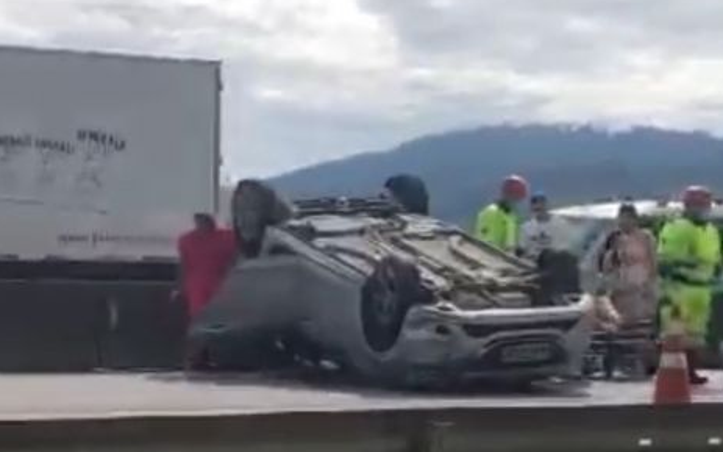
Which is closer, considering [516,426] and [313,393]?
[516,426]

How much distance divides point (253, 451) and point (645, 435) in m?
1.79

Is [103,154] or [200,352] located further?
[103,154]

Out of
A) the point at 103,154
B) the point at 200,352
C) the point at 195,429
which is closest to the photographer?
the point at 195,429

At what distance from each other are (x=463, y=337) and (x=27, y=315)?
7105 mm

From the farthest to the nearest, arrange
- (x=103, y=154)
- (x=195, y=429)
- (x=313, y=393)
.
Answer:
(x=103, y=154)
(x=313, y=393)
(x=195, y=429)

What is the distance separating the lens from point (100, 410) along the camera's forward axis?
14109 millimetres

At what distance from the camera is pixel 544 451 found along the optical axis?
27.2ft

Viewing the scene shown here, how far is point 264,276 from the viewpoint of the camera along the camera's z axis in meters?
18.6

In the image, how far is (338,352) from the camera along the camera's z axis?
1794cm

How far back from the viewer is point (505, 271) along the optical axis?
56.9ft

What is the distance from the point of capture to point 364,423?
7.87 m

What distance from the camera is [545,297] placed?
16980 millimetres

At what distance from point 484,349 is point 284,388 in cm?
167

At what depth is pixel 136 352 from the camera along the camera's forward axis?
893 inches

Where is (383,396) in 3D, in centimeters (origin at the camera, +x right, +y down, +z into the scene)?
(16, 126, 1626)

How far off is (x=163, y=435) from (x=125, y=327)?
50.3 ft

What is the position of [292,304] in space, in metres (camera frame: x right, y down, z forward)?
(-0.57, 0.65, 18.37)

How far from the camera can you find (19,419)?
7.45m

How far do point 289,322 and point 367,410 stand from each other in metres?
10.5

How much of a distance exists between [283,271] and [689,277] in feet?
11.4

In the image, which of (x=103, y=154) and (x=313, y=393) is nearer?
(x=313, y=393)

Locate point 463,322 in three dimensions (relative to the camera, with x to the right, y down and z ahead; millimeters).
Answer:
(758, 723, 16450)
